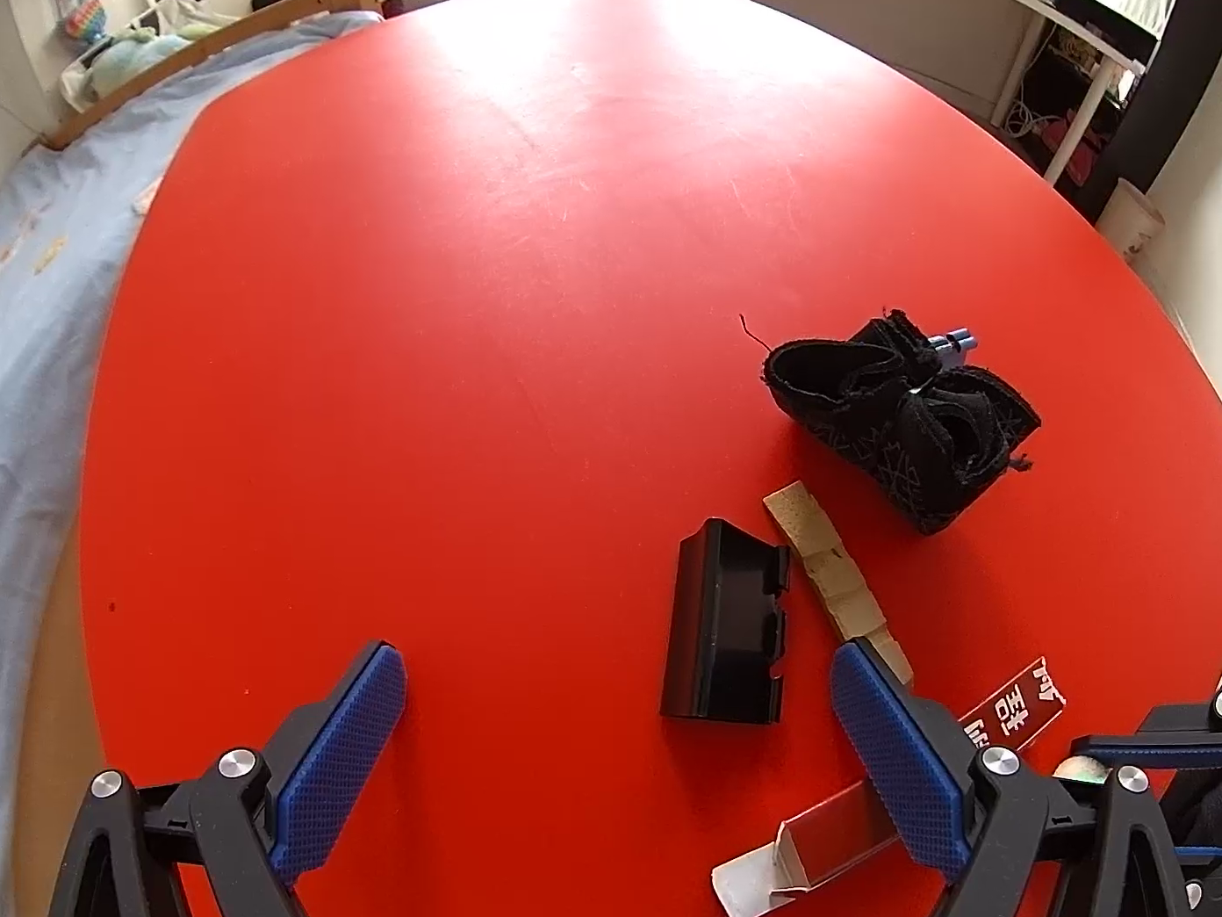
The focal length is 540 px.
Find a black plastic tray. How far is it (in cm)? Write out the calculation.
Location: (728, 627)
Edges: (719, 722), (736, 526)
Size in the image = √((736 - 719)² + (722 - 526)²) = 197 px
Physical size ≈ 4.0 cm
Distance from the camera = focal length × physical size / size in the image = 540 × 4.0 / 197 = 11.0 cm
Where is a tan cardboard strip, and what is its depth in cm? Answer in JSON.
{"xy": [833, 574], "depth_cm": 11.7}
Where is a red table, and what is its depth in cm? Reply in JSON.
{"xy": [482, 302], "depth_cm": 15.6}
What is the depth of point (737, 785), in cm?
10.3
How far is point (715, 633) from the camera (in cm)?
10.1
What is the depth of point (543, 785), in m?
0.103
